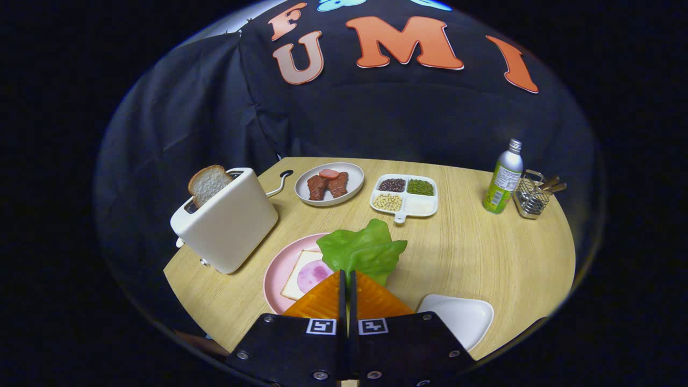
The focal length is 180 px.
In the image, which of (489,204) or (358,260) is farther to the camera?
(489,204)

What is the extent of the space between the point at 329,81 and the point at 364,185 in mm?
511

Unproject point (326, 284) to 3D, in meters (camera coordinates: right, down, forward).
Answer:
(-0.016, 0.068, 0.111)

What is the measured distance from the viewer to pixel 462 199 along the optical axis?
0.378 meters

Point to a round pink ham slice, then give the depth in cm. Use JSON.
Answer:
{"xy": [313, 275], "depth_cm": 25.5}

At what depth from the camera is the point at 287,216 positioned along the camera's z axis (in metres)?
0.435

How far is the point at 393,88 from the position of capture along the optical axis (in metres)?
0.472

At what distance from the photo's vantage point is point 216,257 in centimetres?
24.8

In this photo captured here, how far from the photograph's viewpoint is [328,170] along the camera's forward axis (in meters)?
0.538

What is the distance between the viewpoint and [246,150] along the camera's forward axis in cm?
82.9

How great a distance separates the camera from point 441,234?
31.2 centimetres

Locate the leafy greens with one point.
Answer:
(363,250)

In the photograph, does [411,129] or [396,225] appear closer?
[396,225]

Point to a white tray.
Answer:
[465, 317]

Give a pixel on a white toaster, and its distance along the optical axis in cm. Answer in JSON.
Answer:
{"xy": [229, 220], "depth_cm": 27.2}

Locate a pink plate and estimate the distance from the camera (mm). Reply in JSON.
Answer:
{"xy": [277, 277], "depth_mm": 267}

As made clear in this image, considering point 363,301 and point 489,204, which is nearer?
point 363,301

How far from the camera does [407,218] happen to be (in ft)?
1.193

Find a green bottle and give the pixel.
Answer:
(502, 177)

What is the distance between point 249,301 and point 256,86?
3.606 feet

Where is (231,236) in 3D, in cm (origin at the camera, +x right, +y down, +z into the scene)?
(-22.6, 7.9, 28.0)

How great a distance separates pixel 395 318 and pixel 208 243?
1.057ft

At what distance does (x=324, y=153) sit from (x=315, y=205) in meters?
0.510
